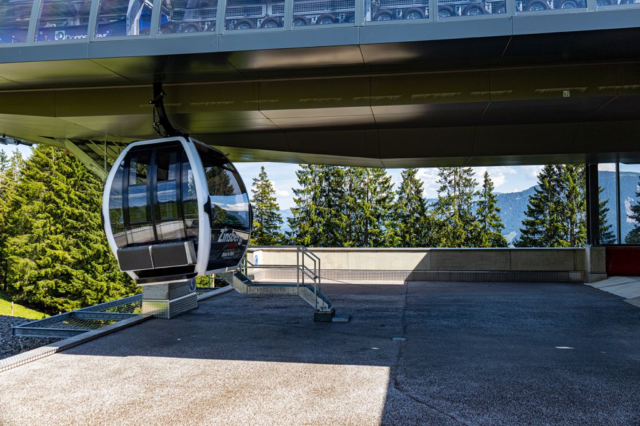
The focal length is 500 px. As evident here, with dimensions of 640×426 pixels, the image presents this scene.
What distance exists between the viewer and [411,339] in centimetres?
859

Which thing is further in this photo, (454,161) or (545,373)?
(454,161)

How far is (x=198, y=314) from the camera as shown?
1123cm

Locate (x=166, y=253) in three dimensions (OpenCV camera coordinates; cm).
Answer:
(-231, 62, 754)

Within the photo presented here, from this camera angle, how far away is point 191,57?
7523mm

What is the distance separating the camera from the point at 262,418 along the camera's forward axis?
5.07 metres

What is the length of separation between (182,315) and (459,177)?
175 ft

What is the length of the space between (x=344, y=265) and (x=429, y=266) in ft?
10.1

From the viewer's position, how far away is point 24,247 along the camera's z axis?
41.8 metres

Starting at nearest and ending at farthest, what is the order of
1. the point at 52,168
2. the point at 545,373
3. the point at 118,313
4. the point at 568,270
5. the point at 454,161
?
1. the point at 545,373
2. the point at 118,313
3. the point at 454,161
4. the point at 568,270
5. the point at 52,168

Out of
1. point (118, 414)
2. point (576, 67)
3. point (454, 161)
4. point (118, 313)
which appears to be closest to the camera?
point (118, 414)

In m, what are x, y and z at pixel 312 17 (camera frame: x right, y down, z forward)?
(-0.10, -2.81, 7.16)

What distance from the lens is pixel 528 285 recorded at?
16.3 meters

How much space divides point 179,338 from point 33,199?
4088 centimetres

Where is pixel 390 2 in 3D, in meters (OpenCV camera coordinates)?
(0.99, -2.92, 6.95)

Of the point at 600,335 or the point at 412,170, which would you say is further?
the point at 412,170

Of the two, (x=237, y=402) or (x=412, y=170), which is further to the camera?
(x=412, y=170)

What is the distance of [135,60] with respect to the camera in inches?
303

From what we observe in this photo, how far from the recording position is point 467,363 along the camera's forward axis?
703 centimetres

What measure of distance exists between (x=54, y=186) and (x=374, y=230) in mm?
31099

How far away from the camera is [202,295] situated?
13727 mm

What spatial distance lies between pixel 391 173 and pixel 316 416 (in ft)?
177

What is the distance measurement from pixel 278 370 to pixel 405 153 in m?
6.94
